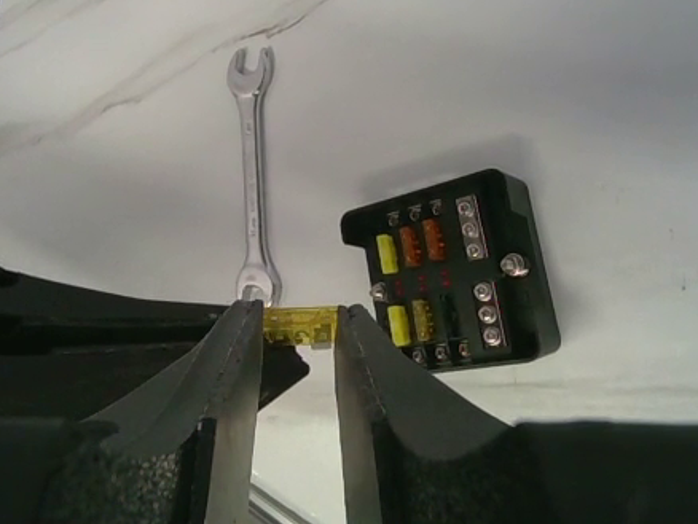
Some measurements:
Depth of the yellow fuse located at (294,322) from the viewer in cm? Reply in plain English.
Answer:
Seen from the camera, the yellow fuse located at (294,322) lies at a depth of 14.7cm.
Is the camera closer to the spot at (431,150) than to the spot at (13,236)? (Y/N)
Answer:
Y
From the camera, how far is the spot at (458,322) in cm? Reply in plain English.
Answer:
The spot at (458,322) appears at a camera distance of 29.0cm.
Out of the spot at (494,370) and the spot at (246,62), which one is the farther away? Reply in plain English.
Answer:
Seen from the camera, of the spot at (494,370) and the spot at (246,62) the further one is the spot at (246,62).
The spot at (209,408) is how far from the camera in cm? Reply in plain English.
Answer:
Measured from the camera, the spot at (209,408) is 8.3cm away.
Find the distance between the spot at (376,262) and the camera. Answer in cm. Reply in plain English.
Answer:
The distance from the camera to the spot at (376,262) comes out to 31.5cm.
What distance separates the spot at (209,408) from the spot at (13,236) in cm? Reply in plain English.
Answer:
The distance separating the spot at (209,408) and the spot at (13,236) is roughly 57.7cm.
